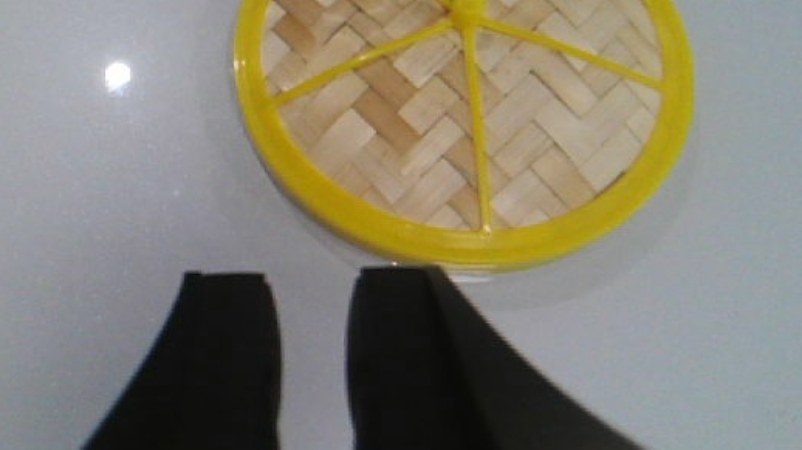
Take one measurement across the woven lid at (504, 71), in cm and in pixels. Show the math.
Actual span ≈ 21.7 cm
Edges: (236, 71), (691, 71)
Apparent span = 691 − 236 = 455 px
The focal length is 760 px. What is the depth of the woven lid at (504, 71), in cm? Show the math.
Depth = focal length × actual span / apparent span = 760 × 21.7 / 455 = 36.2 cm
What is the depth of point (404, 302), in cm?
10.7
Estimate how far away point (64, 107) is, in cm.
38.2
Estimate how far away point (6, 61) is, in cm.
39.5
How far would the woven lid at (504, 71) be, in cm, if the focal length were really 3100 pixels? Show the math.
Depth = focal length × actual span / apparent span = 3100 × 21.7 / 455 = 147.8 cm
